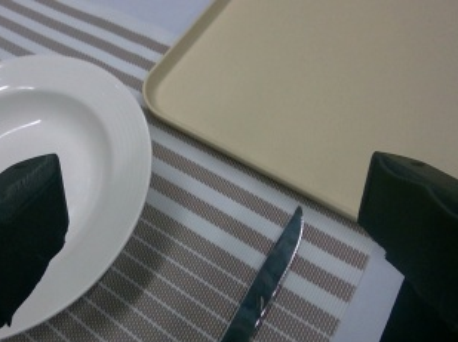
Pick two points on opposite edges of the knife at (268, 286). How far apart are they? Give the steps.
Physical span ≈ 1.5 cm
Edges: (254, 279), (277, 291)
Span in pixels = √((277 - 254)² + (291 - 279)²) = 26 px
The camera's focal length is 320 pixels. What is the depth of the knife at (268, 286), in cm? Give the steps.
Depth = focal length × physical span / span in pixels = 320 × 1.5 / 26 = 18.5 cm
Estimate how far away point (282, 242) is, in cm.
21.2
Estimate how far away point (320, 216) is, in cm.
22.1
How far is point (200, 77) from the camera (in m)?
0.281
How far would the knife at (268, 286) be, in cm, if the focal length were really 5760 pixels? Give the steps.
Depth = focal length × physical span / span in pixels = 5760 × 1.5 / 26 = 332.3 cm
